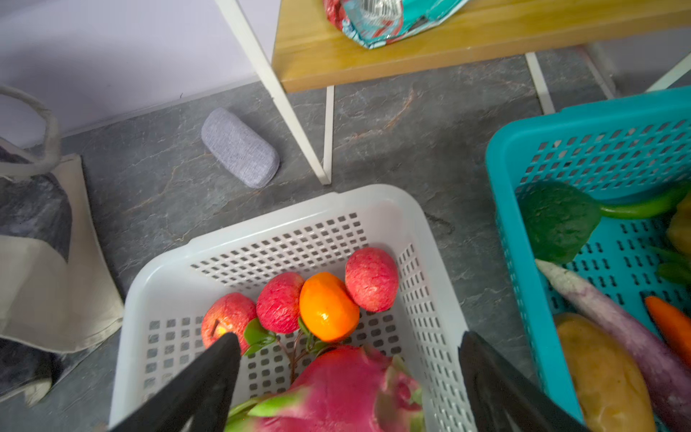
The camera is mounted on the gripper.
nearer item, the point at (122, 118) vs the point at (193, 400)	the point at (193, 400)
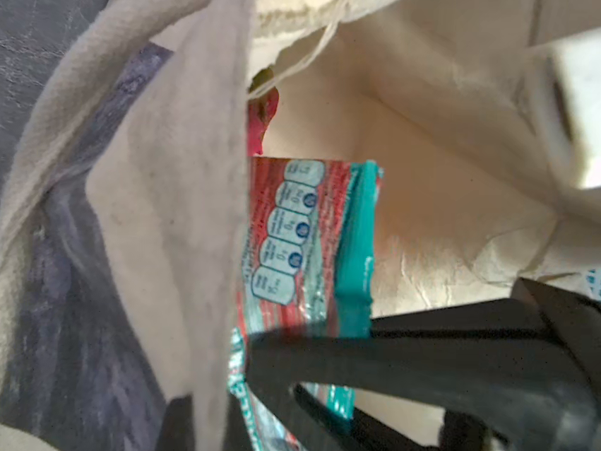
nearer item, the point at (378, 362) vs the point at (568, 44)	the point at (568, 44)
